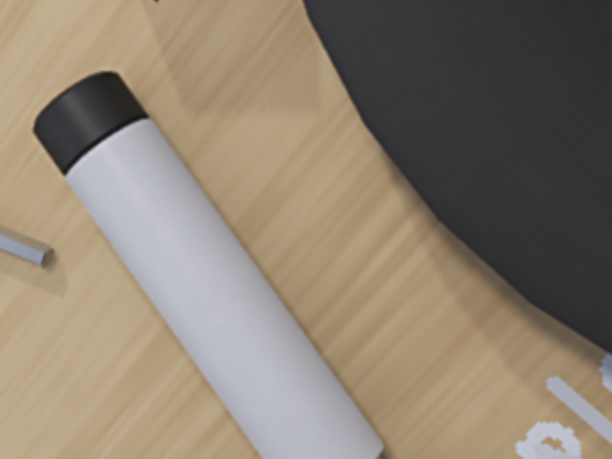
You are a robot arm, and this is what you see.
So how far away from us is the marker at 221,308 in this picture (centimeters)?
about 15cm
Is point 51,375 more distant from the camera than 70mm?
yes
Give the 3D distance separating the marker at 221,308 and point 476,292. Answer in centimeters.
about 4cm
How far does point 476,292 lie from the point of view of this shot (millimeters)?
about 164mm
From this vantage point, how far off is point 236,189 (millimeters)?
about 170mm
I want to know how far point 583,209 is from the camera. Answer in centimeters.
about 15cm
